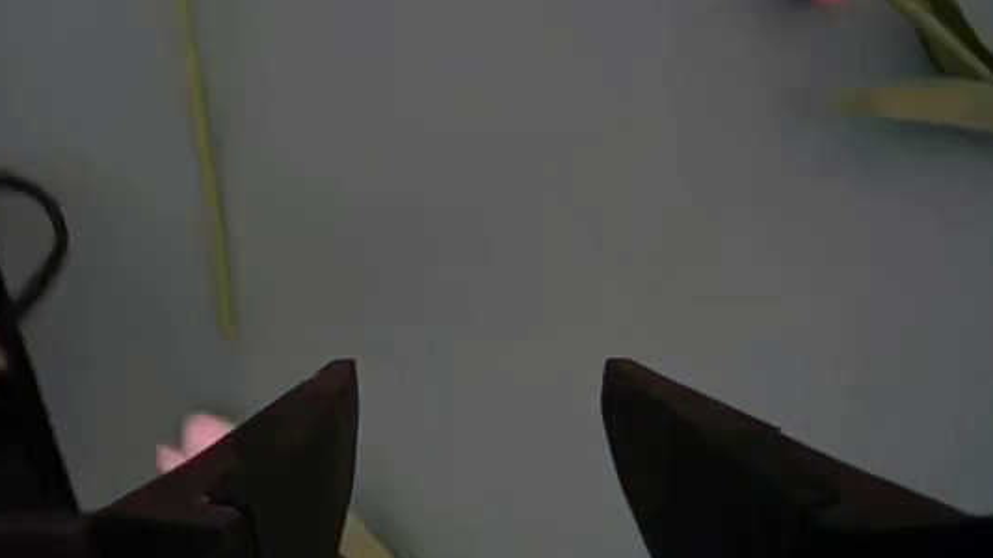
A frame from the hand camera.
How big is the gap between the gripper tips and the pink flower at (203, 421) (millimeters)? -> My estimate: 154 millimeters.
